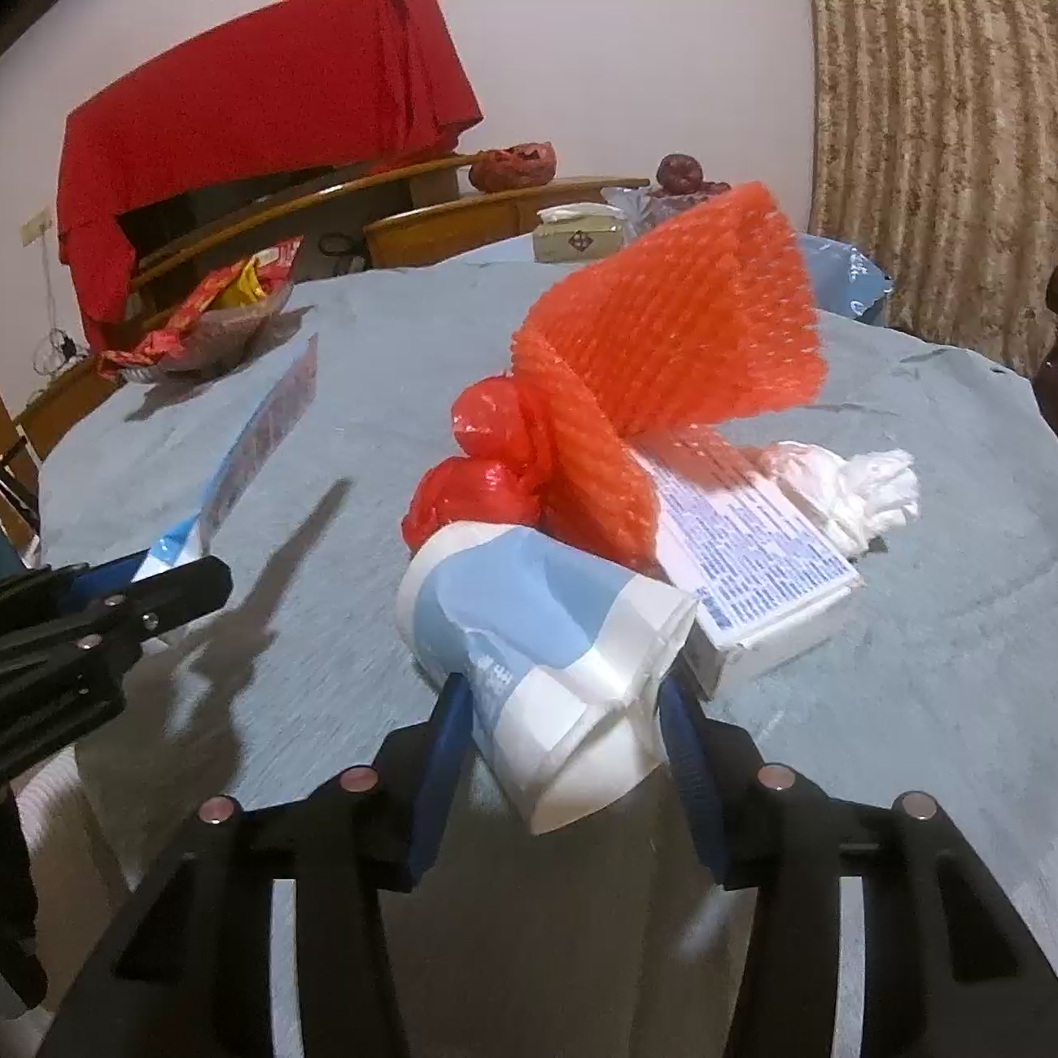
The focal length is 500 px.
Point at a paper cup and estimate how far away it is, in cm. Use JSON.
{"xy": [545, 644], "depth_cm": 12.6}
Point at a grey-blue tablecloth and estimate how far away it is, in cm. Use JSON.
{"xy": [972, 619], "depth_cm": 15.0}
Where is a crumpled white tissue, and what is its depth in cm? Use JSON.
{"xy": [867, 485], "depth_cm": 16.1}
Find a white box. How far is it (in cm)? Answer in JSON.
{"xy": [761, 570], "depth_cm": 14.4}
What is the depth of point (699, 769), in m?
0.086
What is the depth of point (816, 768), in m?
0.127
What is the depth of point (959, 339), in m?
1.448
